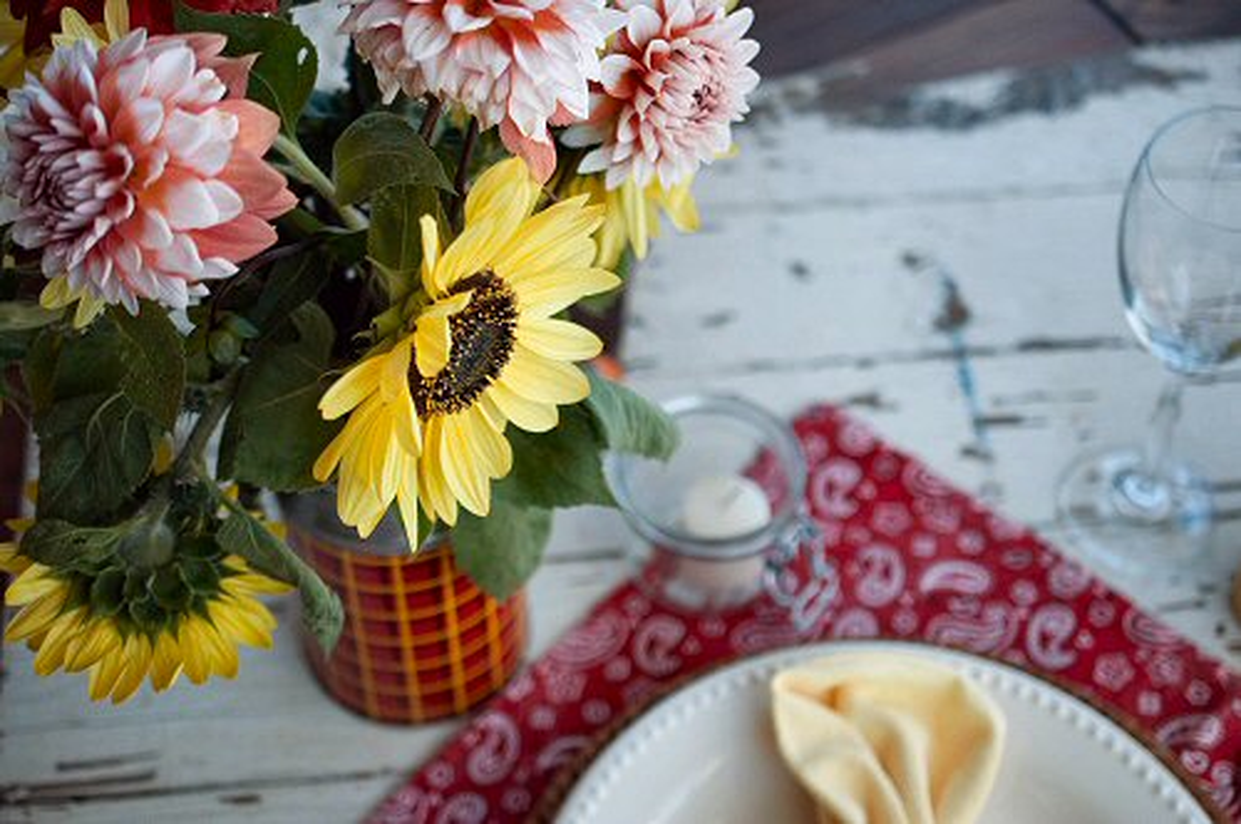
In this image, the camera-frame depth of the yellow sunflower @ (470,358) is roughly 34.3 inches.
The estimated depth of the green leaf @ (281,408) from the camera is 34.5 inches.
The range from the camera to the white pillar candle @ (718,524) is 45.9 inches.
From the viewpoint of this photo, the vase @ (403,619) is 42.4 inches away.
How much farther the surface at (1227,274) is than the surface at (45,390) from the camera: 5.5 inches.
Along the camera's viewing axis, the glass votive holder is 46.0 inches out.
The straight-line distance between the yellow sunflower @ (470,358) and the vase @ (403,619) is 9.3 inches.
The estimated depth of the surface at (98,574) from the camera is 35.7 inches.
